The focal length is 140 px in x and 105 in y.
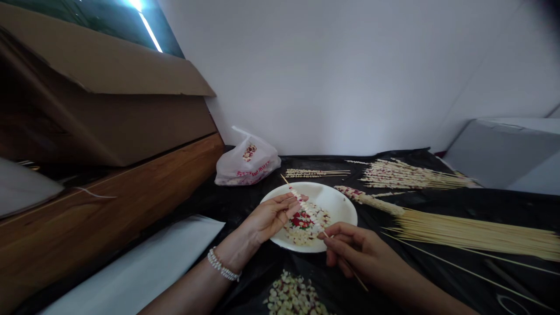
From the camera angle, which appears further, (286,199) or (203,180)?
(203,180)

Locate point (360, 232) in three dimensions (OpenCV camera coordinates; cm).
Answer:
(10.9, 13.8, 19.7)

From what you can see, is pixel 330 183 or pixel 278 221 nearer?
pixel 278 221

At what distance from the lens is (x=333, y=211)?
345mm

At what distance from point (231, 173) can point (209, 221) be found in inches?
7.12

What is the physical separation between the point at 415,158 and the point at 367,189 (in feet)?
1.049

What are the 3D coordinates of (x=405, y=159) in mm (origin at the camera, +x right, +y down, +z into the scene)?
(509, -2, 573)

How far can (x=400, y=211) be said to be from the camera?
1.020ft

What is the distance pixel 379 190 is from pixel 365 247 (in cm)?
30.5

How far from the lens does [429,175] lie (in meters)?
0.428

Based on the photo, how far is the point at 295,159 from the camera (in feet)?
2.145

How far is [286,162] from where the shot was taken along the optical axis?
639 millimetres

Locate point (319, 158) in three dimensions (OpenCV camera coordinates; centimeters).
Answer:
(16.6, -0.9, 65.4)

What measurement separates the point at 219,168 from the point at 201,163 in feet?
0.422

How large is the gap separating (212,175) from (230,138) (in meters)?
0.238

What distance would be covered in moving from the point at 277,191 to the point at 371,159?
0.483m

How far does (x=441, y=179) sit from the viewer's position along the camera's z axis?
0.414 meters

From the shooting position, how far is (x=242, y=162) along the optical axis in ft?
1.421

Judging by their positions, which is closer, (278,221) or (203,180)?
(278,221)

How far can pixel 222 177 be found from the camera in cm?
46.8

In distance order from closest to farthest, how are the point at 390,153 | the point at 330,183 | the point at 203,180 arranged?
the point at 330,183, the point at 203,180, the point at 390,153

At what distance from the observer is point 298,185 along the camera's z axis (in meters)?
0.406

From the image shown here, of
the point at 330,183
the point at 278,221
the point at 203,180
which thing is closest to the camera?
the point at 278,221
